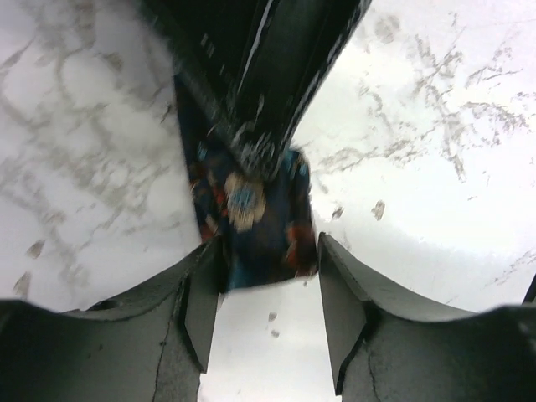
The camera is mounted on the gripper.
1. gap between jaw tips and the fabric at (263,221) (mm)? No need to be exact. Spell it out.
fifteen millimetres
